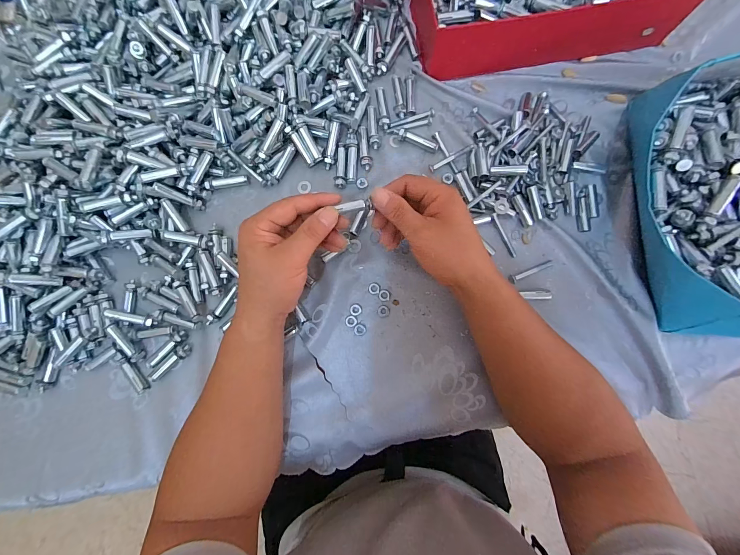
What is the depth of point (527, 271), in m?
0.361
